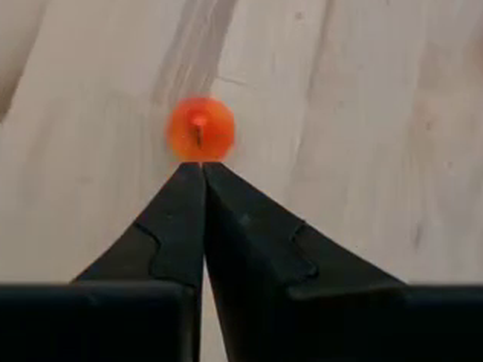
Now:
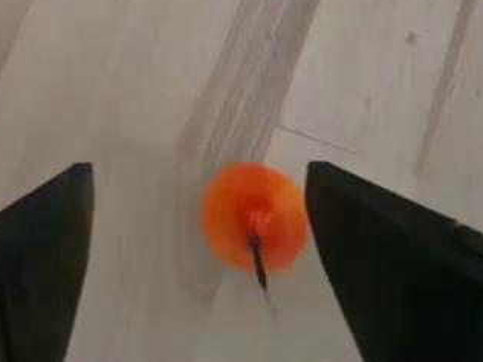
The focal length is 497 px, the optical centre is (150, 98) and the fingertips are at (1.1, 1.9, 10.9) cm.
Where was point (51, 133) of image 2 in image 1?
[65, 96]
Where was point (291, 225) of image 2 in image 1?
[223, 129]
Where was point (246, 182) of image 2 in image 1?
[193, 105]
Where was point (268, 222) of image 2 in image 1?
[205, 122]
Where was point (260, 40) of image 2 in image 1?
[200, 24]
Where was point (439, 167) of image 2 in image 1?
[321, 95]
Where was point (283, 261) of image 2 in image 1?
[219, 153]
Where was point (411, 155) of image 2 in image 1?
[303, 89]
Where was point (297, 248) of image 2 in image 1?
[228, 146]
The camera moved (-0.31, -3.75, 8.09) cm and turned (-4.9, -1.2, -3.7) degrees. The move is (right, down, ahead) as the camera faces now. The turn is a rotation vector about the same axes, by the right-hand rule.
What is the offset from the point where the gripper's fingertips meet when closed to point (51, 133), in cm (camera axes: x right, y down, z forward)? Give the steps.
Match in image 1: (65, 96)
Lens distortion: small
Without the rotation = (65, 96) rotated by (4.9, 1.2, 3.7) degrees = (77, 48)
Disparity in y = 48 - 133 = -85 px
Pixels from centre = 48 - 98 = -50 px
Depth = (focal length * move down - pixels from centre * move ahead) / disparity = (497 * (-3.75) - (-50) * 8.09) / (-85) = (-1863.75 - (-404.5)) / (-85) = -1459.25 / (-85) = 17.2 cm
Right of the camera = (x - centre x) * depth / focal length = (51 - 150) * 17.2 / 497 = -3.4 cm
Down from the camera = (y - centre y) * depth / focal length = (133 - 98) * 17.2 / 497 = 1.2 cm
Offset = (right, down, depth) - fingertips = (-3.4, 1.2, 17.2) - (1.1, 1.9, 10.9) = (-4.5, -0.7, 6.3) cm
Between the fingers? no
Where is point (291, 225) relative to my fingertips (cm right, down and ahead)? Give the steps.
Match in image 1: (223, 129)
Lens distortion: small
Without the rotation = (223, 129) rotated by (4.9, 1.2, 3.7) degrees = (233, 92)
Disparity in y = 92 - 225 = -133 px
Pixels from centre = 92 - 98 = -6 px
Depth = (focal length * move down - pixels from centre * move ahead) / disparity = (497 * (-3.75) - (-6) * 8.09) / (-133) = (-1863.75 - (-48.54)) / (-133) = -1815.21 / (-133) = 13.6 cm
Right of the camera = (x - centre x) * depth / focal length = (291 - 150) * 13.6 / 497 = 3.9 cm
Down from the camera = (y - centre y) * depth / focal length = (225 - 98) * 13.6 / 497 = 3.5 cm
Offset = (right, down, depth) - fingertips = (3.9, 3.5, 13.6) - (1.1, 1.9, 10.9) = (2.8, 1.6, 2.7) cm
Between the fingers? no
